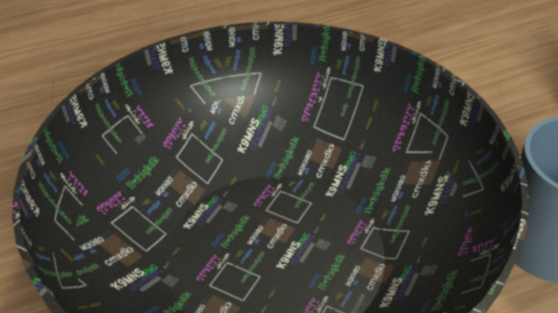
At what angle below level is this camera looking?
44 deg

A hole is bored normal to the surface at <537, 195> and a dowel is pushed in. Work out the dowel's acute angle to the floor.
0 deg

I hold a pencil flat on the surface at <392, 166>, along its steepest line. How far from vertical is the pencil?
54 deg

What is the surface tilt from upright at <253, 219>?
90 deg

